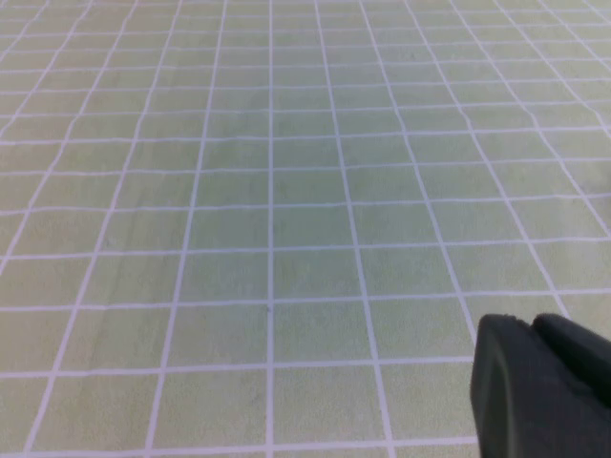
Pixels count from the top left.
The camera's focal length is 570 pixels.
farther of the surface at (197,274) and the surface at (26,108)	The surface at (26,108)
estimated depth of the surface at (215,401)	0.284m
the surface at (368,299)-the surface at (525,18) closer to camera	The surface at (368,299)
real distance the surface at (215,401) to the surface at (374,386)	0.079m
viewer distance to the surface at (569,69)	0.546m
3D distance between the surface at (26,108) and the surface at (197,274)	0.272m
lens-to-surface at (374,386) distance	0.289m
